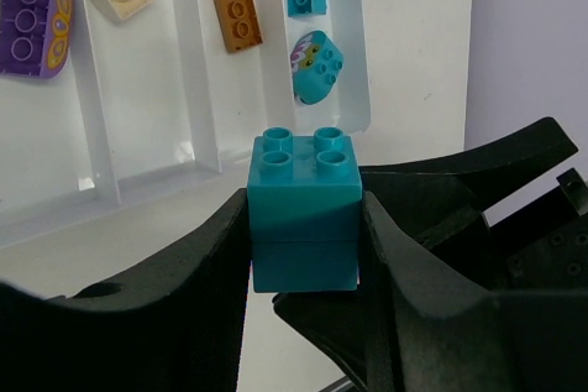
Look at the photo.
- How wide should I open the fingers to get around the square teal brick near [305, 209] in cm?
- 3cm
- Could you estimate how far the orange-brown brick near [235, 7] is from the camera in cm?
- 39cm
- How far does the white tray near [198, 63] lie from the point of view of this shot in cm?
- 37cm
